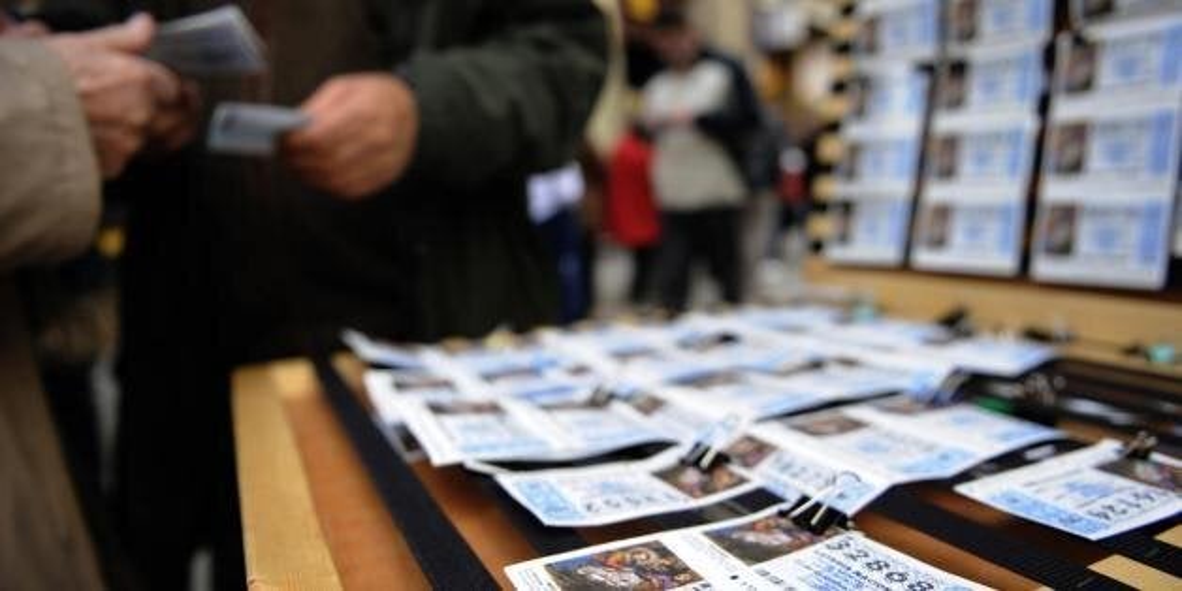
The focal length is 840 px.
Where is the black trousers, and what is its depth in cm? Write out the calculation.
Pixel: (699, 247)
Edges: (665, 307), (725, 207)
Size in the image = √((725 − 665)² + (307 − 207)²) = 117 px
Real size ≈ 47.6 cm
Distance = focal length × real size ÷ size in the image = 840 × 47.6 ÷ 117 = 341.7 cm
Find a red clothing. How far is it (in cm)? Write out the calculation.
Pixel: (631, 194)
Edges: (629, 134), (633, 247)
Size in the image = √((633 − 629)² + (247 − 134)²) = 113 px
Real size ≈ 50.5 cm
Distance = focal length × real size ÷ size in the image = 840 × 50.5 ÷ 113 = 375.4 cm
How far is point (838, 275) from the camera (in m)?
1.522
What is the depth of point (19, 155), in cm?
84.5
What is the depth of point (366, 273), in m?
1.307
